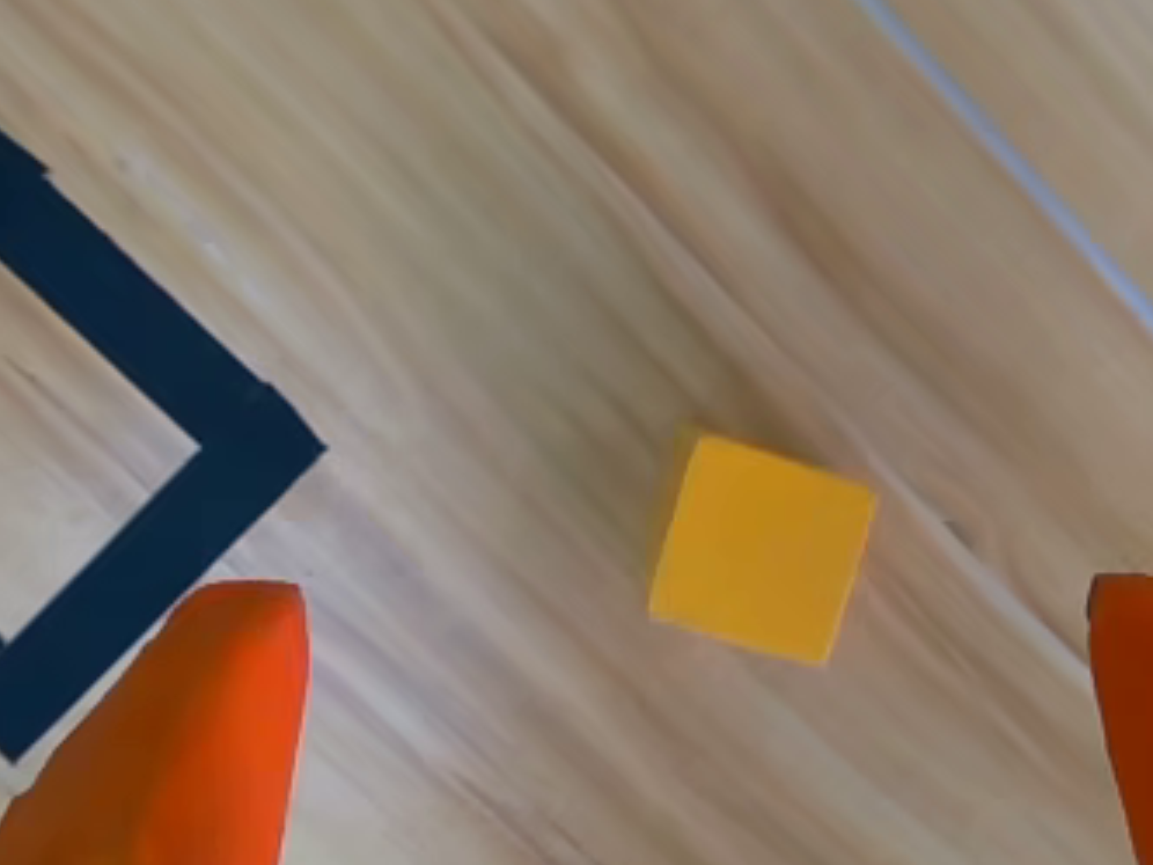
[INFO] the plain yellow cube width (real): 3.9 centimeters
